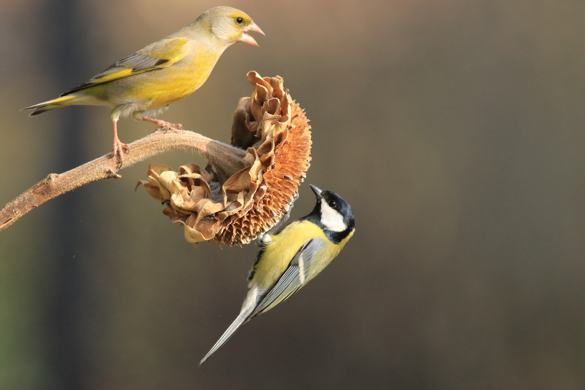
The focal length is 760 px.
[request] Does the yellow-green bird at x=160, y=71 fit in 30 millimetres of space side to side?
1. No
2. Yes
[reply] 1. No
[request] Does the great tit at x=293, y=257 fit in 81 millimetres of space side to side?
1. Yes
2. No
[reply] 1. Yes
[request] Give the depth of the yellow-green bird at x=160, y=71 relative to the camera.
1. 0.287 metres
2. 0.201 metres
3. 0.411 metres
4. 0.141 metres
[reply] 3. 0.411 metres
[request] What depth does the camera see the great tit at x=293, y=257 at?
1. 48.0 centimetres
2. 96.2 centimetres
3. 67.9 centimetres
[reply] 1. 48.0 centimetres
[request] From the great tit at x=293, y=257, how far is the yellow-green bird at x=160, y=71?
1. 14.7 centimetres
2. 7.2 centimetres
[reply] 1. 14.7 centimetres
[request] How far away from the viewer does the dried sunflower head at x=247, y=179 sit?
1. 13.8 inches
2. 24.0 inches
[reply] 1. 13.8 inches
